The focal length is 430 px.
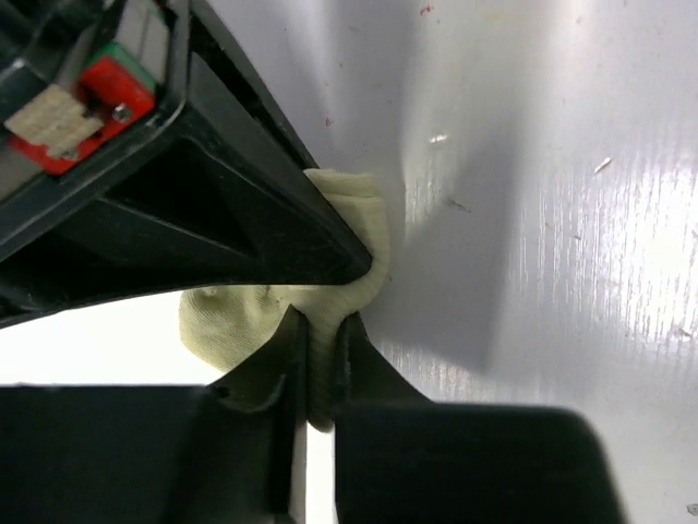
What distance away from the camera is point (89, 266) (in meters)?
0.10

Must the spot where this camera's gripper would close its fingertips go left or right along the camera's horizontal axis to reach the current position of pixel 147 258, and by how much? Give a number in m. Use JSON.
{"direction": "left", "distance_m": 0.042}

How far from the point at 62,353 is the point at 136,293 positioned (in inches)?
7.03

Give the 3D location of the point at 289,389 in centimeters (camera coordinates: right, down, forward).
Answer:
(-1.1, 2.3, 7.9)

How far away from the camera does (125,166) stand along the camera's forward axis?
68 mm

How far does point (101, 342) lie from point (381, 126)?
7.31 inches

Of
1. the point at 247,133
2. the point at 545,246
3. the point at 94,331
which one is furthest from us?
the point at 94,331

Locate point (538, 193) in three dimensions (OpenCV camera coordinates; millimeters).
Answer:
(54, -20, 119)

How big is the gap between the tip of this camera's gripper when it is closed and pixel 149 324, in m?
0.10

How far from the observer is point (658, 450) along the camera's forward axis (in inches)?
4.88

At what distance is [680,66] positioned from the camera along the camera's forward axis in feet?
0.33

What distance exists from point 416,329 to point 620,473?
2.98 inches

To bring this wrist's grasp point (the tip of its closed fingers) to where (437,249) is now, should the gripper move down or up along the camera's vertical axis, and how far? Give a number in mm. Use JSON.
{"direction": "up", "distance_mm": 23}

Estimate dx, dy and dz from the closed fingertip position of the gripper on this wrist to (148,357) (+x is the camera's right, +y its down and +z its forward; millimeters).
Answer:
(-92, 28, 60)

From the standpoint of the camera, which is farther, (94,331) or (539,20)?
(94,331)

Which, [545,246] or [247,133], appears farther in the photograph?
[545,246]

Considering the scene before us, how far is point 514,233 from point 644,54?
53 millimetres

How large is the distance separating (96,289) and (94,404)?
82 millimetres

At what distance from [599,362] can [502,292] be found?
34 millimetres

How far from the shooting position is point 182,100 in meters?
0.06

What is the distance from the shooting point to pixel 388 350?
153 mm

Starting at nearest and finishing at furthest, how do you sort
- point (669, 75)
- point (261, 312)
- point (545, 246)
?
1. point (669, 75)
2. point (545, 246)
3. point (261, 312)

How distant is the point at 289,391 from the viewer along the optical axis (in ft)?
0.26

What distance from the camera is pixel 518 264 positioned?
0.13 meters

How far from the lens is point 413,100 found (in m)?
0.13

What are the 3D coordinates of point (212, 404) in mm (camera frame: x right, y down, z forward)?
(-11, 12, 36)

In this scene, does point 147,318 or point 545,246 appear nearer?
point 545,246
